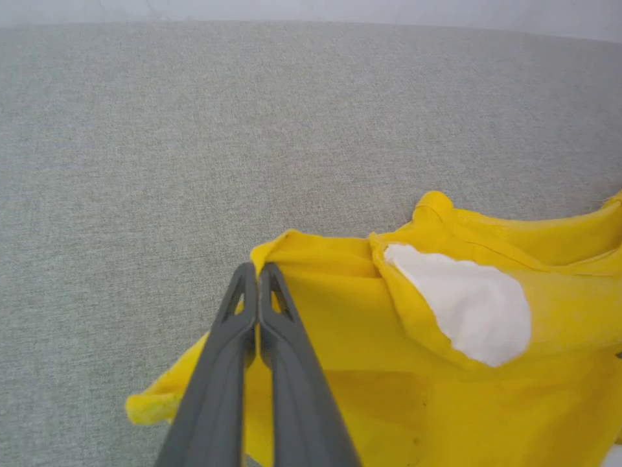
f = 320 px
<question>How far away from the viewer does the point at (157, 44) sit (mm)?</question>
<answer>About 264 millimetres.</answer>
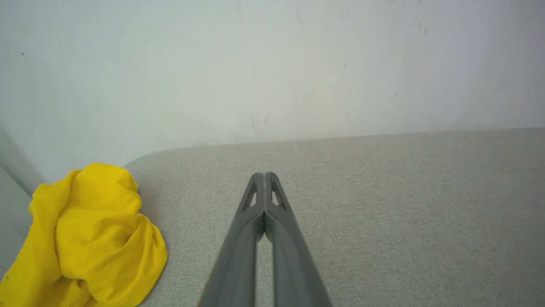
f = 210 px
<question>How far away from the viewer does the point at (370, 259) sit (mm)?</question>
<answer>About 219 millimetres.</answer>
